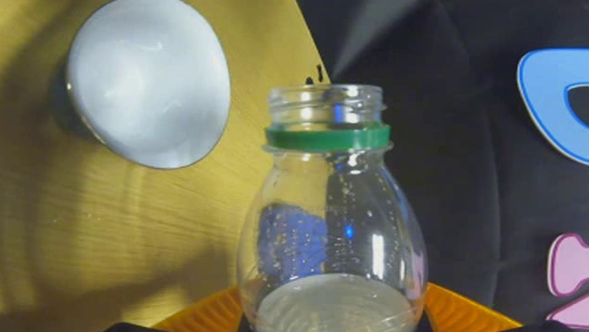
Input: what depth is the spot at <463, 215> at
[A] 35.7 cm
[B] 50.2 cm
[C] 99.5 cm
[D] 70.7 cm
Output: A
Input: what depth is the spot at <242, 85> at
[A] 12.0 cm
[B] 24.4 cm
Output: B
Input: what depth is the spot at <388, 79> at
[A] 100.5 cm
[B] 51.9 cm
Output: B
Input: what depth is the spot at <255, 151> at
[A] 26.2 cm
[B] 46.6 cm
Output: A
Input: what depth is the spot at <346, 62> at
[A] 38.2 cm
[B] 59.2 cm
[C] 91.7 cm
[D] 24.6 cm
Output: B
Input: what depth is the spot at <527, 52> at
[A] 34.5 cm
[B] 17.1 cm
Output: A
